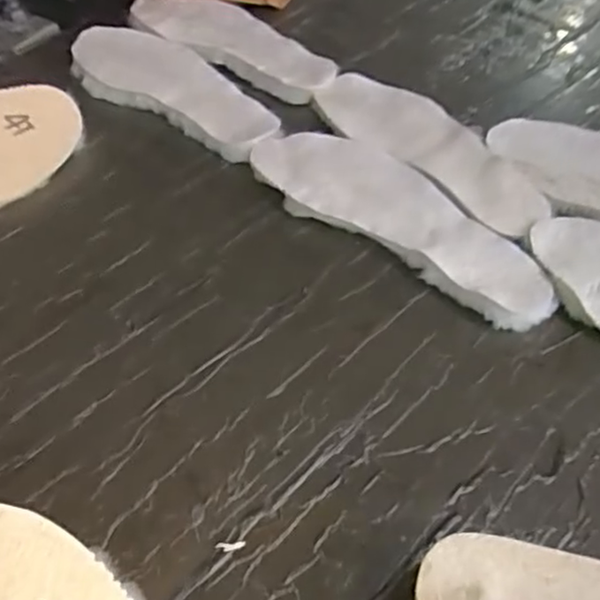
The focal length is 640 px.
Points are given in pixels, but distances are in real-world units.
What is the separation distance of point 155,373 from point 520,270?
0.268 meters

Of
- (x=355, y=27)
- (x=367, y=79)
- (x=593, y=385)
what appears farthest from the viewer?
(x=355, y=27)

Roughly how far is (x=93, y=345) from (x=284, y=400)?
143mm

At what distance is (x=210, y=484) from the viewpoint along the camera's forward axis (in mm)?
372

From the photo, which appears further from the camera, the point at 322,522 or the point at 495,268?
the point at 495,268

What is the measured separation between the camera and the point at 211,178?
56.7cm

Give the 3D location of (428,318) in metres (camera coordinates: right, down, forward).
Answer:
(0.091, 0.014, 0.456)

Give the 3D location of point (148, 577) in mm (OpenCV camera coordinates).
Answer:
(-82, 150, 335)

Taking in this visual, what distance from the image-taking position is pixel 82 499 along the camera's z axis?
0.367 meters

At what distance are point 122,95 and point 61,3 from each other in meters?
0.310

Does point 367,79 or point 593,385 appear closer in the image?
point 593,385

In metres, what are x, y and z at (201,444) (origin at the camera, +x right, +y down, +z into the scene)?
(-0.061, 0.090, 0.392)

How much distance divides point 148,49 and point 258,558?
544 millimetres

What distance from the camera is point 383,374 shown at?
16.72 inches

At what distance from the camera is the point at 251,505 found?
364 mm

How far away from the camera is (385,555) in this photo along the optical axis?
1.124 ft

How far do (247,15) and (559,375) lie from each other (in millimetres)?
518

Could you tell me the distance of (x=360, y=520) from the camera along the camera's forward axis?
35.6 centimetres

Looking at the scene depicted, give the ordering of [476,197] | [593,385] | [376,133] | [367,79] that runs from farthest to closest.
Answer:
[367,79], [376,133], [476,197], [593,385]

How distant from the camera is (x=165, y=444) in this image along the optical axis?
39.3 cm

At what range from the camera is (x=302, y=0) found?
779 millimetres

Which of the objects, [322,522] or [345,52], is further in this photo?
[345,52]

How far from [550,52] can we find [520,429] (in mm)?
451
